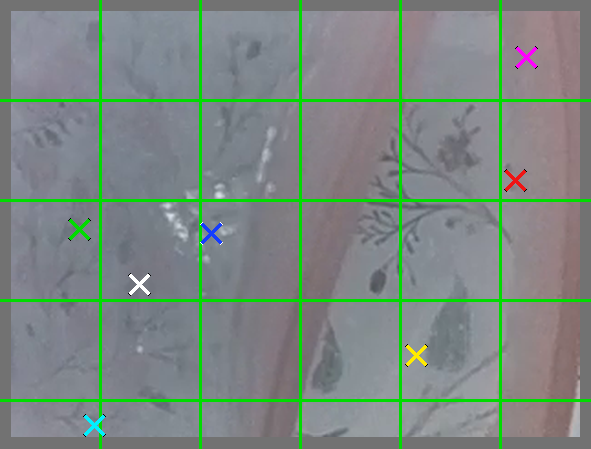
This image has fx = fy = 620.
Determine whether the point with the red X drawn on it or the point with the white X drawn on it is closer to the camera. The point with the red X drawn on it.
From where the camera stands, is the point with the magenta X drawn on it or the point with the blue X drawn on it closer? The point with the magenta X drawn on it.
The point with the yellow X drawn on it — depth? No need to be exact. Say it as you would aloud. Twenty centimetres.
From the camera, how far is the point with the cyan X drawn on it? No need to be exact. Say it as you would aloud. Twenty-six centimetres.
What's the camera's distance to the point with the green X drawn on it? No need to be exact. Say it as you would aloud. Twenty-seven centimetres.
